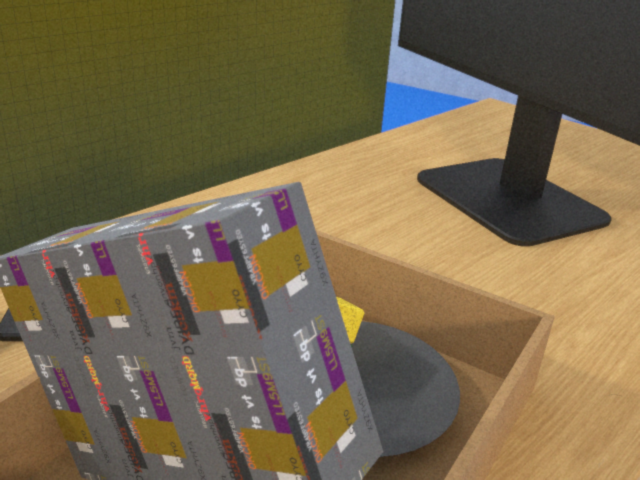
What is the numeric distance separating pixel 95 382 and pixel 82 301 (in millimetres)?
54

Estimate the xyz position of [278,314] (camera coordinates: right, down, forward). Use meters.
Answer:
(-0.019, 0.034, 0.297)

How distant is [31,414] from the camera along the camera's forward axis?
0.415 metres

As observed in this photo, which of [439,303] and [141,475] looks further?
[439,303]

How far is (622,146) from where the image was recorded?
1074 mm

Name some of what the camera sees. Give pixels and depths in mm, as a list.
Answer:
- box [195,344]: 312 mm

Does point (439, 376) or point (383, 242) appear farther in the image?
point (383, 242)

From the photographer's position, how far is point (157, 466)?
1.215ft

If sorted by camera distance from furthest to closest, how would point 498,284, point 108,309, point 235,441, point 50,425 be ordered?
point 498,284 > point 50,425 > point 108,309 > point 235,441

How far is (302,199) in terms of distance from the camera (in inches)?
12.61

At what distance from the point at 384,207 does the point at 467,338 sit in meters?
0.306

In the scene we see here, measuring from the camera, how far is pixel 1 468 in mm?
408

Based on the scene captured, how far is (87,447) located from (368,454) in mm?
186

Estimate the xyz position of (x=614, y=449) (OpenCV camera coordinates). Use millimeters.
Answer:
(222, 158, 485)

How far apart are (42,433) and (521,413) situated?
0.355m

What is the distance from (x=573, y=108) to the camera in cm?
73.6

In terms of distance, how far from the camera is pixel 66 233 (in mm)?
415

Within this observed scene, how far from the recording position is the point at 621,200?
883mm
